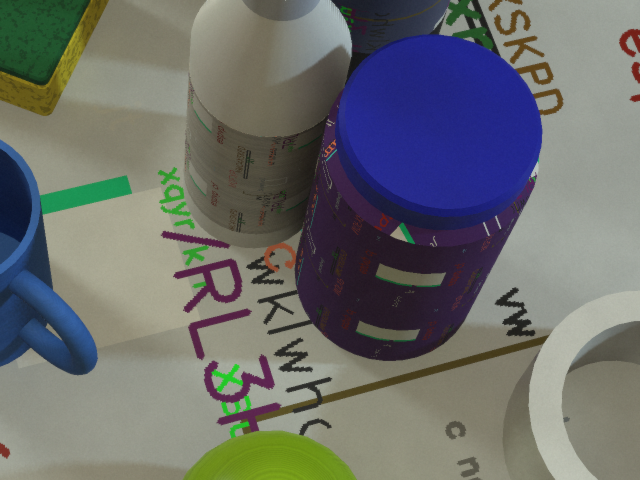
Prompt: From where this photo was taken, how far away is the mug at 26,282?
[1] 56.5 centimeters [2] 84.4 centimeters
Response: [1] 56.5 centimeters

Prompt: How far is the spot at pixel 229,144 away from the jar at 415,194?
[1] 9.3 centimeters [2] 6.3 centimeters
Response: [1] 9.3 centimeters

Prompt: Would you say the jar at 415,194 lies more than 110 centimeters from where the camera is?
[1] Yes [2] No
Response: [2] No

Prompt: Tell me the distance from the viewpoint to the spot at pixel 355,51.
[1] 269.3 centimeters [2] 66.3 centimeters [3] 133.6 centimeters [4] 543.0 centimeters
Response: [2] 66.3 centimeters

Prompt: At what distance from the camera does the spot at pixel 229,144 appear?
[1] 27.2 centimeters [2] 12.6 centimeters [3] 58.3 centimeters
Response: [3] 58.3 centimeters

